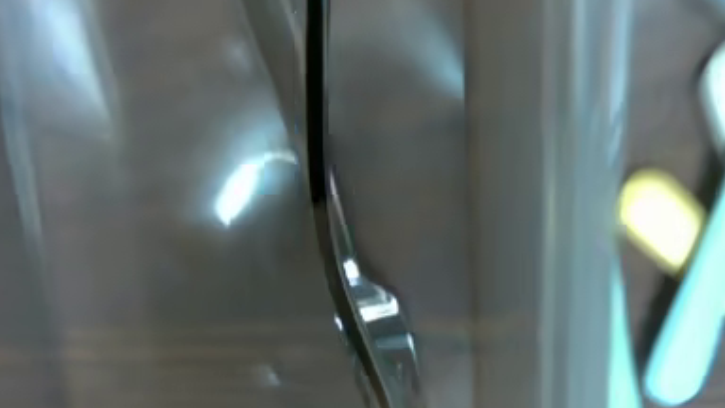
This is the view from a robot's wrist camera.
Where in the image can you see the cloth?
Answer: no cloth in view
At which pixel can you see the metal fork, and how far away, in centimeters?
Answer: x=359, y=301, 23.0 centimeters
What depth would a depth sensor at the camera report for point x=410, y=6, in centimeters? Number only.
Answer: 21.1
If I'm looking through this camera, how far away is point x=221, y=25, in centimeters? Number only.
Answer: 21.7
